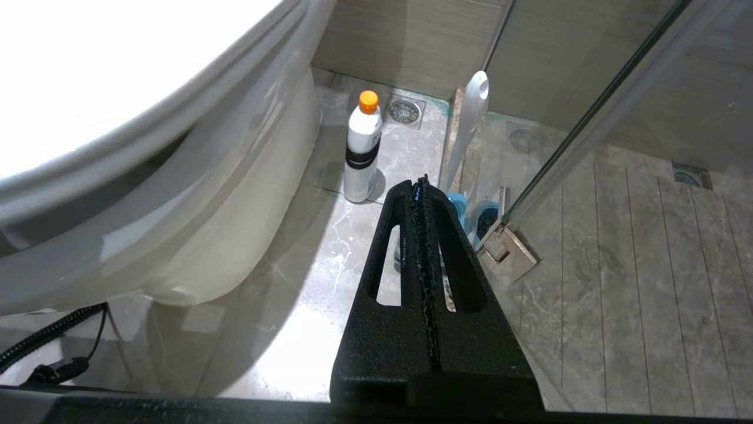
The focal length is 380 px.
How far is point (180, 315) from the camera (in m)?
0.669
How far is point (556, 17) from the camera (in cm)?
72.1
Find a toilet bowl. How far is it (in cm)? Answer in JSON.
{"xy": [116, 234], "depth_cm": 31.5}
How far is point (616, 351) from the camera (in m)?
0.686
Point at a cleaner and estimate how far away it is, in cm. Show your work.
Position in the image: (365, 122)
Endpoints: (346, 145), (379, 148)
Apparent size = √((379 - 346)² + (148 - 145)²) = 33 px
Physical size ≈ 6.0 cm
Distance from the camera = focal length · physical size / apparent size = 380 · 6.0 / 33 = 69.1 cm
